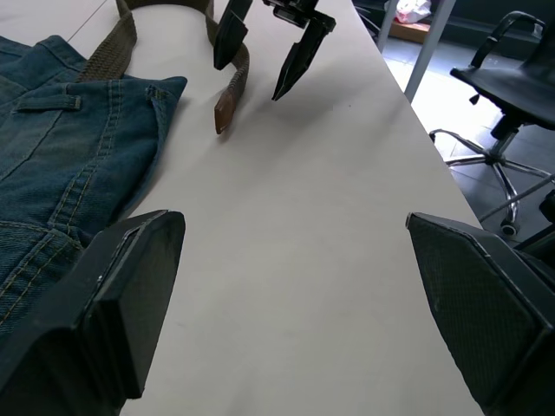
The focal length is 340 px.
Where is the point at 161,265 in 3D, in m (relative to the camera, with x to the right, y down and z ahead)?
(-0.027, 0.014, 0.081)

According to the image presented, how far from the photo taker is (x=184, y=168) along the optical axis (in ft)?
0.917

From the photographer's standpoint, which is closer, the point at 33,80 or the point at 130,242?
the point at 130,242

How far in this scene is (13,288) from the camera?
6.56 inches

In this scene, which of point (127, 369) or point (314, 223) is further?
point (314, 223)

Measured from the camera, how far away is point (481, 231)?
0.251 feet

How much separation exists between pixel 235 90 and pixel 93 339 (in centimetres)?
28.0

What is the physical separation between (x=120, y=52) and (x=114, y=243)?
353 millimetres

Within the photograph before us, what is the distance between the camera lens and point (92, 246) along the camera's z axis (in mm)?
69

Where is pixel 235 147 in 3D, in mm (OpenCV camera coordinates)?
(-36, -51, 295)

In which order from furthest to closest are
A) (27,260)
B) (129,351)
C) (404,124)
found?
(404,124), (27,260), (129,351)

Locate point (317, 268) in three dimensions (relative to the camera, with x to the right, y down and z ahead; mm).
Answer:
(26, 38, 216)

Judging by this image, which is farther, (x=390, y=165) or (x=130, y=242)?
(x=390, y=165)

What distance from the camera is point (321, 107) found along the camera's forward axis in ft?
1.147

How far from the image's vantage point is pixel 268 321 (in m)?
0.187

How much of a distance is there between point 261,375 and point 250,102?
25.6 cm

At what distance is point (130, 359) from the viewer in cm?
6.3

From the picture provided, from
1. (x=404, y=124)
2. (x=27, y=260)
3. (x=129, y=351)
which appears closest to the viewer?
(x=129, y=351)

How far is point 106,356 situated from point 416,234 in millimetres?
83

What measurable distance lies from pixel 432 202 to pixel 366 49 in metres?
0.286

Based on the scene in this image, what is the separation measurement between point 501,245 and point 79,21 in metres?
0.538

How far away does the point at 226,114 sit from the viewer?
28.6cm

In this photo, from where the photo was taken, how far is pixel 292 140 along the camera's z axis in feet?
1.007
